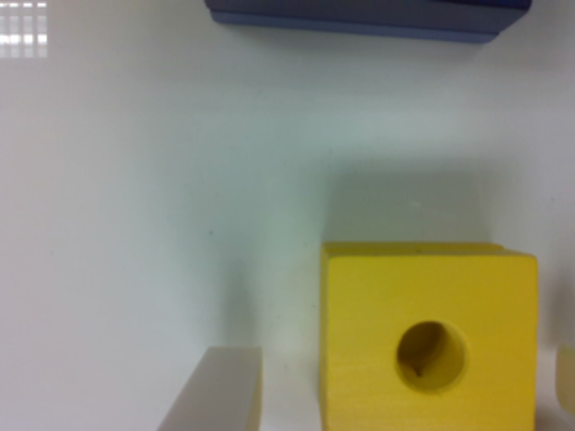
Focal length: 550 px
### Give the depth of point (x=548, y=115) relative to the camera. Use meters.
0.161m

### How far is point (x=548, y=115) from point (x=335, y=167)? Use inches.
2.5in

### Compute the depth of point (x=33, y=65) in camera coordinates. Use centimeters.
15.9cm

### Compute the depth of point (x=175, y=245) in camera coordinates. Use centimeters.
16.2cm

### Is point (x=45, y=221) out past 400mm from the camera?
nope

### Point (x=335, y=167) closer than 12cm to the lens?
nope

